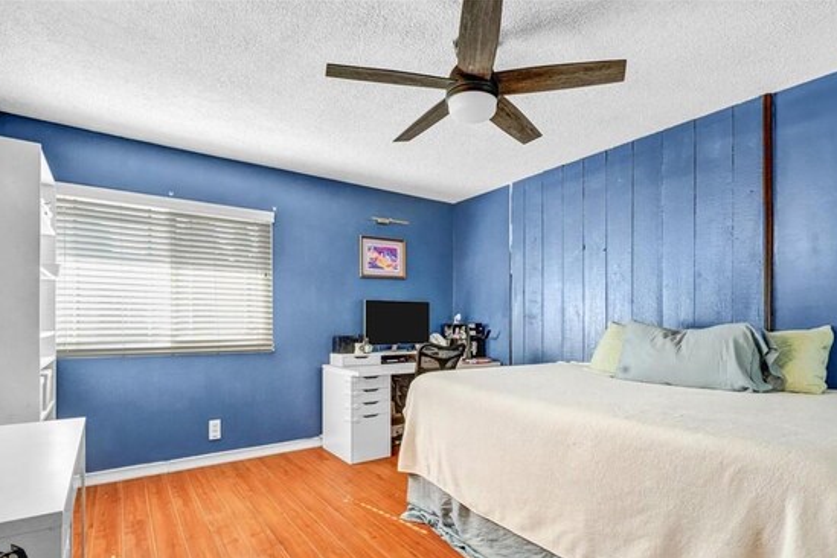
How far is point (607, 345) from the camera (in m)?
3.034
